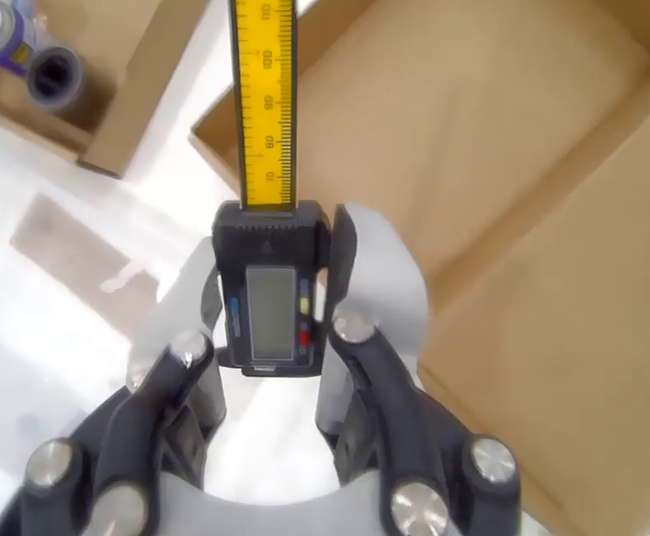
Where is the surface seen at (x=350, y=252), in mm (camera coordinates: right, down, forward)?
(6, -4, 106)

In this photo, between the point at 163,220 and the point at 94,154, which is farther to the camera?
the point at 163,220

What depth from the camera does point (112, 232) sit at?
1.120 feet

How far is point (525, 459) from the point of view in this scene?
278 mm

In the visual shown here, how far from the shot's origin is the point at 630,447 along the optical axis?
11.99 inches

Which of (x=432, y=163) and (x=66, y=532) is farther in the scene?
(x=432, y=163)

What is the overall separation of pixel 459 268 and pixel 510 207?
6.9 centimetres

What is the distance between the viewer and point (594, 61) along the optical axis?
0.320 meters

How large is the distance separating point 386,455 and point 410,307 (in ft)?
0.120

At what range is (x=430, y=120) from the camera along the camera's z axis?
1.075 feet

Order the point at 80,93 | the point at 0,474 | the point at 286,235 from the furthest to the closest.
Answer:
the point at 0,474, the point at 80,93, the point at 286,235

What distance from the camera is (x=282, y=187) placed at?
4.23 inches

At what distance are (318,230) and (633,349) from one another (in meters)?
0.285

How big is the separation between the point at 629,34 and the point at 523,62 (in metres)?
0.088

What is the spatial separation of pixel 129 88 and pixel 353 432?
12.24 inches

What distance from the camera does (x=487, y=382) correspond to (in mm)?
268

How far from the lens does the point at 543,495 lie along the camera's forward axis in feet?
0.928

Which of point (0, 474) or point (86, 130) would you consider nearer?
point (86, 130)

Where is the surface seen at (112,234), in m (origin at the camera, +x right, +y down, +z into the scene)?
(-0.196, -0.030, 0.341)

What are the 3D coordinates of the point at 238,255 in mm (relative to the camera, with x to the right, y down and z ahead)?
(-25, -3, 111)

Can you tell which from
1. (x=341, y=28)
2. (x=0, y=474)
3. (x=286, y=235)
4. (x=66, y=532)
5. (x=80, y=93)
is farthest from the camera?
(x=0, y=474)

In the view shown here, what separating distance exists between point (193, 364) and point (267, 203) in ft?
0.160

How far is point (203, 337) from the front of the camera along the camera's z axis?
0.283 ft
